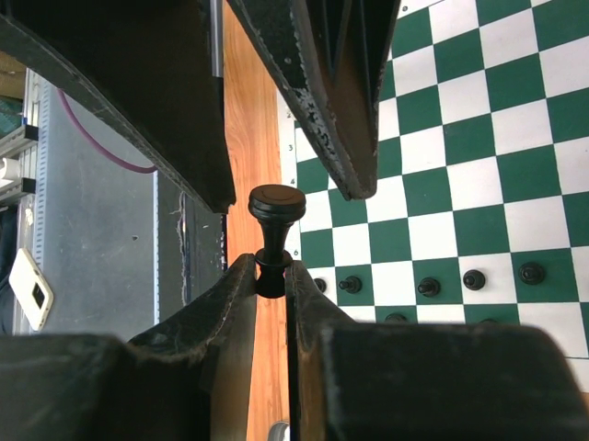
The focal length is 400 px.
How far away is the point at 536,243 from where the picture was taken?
28.6cm

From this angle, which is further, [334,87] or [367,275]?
[367,275]

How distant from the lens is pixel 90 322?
1.984 feet

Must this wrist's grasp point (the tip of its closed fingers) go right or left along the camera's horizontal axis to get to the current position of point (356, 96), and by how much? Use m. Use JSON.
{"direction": "right", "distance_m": 0.025}

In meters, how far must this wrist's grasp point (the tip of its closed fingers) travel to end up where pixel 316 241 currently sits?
0.244

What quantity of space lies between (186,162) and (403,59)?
292 mm

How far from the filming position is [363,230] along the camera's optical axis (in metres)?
0.364

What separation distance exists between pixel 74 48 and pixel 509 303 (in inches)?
12.08

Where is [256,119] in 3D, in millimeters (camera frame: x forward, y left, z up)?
(454, 44, 116)

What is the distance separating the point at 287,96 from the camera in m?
0.090

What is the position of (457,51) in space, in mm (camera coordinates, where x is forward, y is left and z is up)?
(330, -136, 141)

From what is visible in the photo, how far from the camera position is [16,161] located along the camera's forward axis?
0.840 metres

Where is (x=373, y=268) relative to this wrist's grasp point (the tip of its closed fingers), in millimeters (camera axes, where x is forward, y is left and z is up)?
(205, -79, -26)

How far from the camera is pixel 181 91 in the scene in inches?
5.13

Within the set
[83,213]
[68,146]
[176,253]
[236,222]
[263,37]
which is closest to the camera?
[263,37]

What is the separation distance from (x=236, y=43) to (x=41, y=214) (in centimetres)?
52.5

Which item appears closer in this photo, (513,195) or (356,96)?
(356,96)

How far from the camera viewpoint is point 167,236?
0.520 m

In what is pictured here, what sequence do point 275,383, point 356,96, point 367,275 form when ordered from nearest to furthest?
point 356,96 → point 367,275 → point 275,383

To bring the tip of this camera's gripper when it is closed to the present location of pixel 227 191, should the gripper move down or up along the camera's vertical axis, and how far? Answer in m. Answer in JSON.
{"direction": "up", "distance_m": 0.028}

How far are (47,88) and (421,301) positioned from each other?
0.831 metres

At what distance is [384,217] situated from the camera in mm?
353

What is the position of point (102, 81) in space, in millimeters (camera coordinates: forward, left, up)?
(107, 53, 39)

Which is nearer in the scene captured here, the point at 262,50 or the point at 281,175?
the point at 262,50

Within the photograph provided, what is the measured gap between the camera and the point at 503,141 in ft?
0.997

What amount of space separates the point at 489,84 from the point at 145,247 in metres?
0.452

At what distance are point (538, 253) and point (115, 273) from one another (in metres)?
0.535
